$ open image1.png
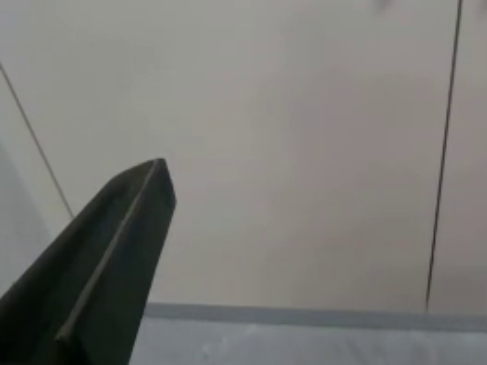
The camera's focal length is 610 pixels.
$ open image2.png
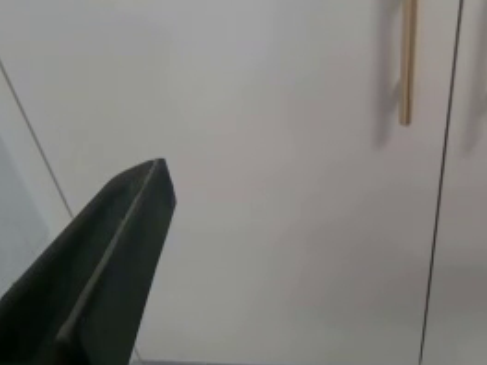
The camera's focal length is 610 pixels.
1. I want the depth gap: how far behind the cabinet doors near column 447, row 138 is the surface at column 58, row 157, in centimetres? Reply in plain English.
Something like 9.6 cm.
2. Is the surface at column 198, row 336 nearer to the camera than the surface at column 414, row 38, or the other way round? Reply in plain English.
the surface at column 414, row 38
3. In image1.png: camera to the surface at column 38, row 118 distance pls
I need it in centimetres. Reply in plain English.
About 58.6 cm.
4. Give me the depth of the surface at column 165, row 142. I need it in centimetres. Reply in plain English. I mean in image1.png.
It's 57.9 cm away.
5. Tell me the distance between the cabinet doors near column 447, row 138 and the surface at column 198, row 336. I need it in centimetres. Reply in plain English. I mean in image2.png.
Straight line: 43.7 cm.
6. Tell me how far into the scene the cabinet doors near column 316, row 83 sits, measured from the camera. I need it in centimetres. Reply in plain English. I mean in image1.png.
About 50.6 cm from the camera.
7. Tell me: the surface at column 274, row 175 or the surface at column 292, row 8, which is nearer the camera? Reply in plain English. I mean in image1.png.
I'd say the surface at column 292, row 8.
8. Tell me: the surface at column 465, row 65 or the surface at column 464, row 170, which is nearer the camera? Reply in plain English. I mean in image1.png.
Closer: the surface at column 465, row 65
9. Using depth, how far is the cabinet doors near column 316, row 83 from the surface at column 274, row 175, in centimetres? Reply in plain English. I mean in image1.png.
I get 11.5 cm.
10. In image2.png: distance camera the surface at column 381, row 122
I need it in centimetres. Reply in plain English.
I'd estimate 51.4 cm.
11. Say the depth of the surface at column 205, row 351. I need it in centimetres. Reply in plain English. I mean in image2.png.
I'd estimate 81.7 cm.
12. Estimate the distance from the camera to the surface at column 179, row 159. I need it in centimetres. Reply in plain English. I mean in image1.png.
The surface at column 179, row 159 sits about 59.3 cm away.
